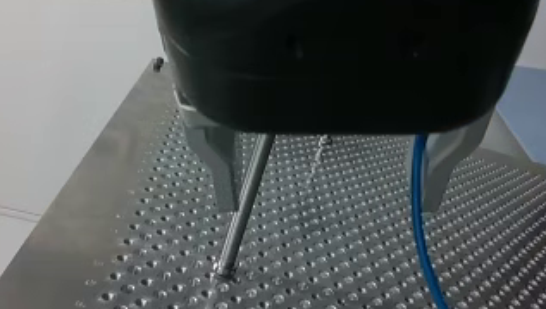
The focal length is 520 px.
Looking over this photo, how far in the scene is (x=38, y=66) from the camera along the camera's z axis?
1.248 meters

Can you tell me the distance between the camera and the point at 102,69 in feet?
4.114

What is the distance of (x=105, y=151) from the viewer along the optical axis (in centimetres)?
48.9

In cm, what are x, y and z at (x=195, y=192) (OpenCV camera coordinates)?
(-6.9, 3.4, 46.6)

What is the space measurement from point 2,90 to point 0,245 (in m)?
0.380

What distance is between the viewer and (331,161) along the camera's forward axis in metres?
0.628

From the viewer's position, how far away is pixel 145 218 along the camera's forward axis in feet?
1.342

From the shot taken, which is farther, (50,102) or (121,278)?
(50,102)

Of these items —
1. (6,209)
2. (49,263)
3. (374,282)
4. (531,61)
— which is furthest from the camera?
(531,61)

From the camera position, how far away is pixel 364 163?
0.651m

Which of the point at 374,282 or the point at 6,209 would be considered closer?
the point at 374,282

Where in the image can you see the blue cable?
[422,245]

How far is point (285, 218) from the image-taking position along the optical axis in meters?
0.472

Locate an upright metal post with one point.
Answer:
(243, 201)

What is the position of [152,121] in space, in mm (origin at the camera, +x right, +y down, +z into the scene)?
(-133, -36, 583)

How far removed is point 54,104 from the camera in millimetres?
1287

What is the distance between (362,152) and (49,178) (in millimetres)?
978

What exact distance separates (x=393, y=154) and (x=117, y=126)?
0.367 m

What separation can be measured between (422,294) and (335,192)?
15.9 cm
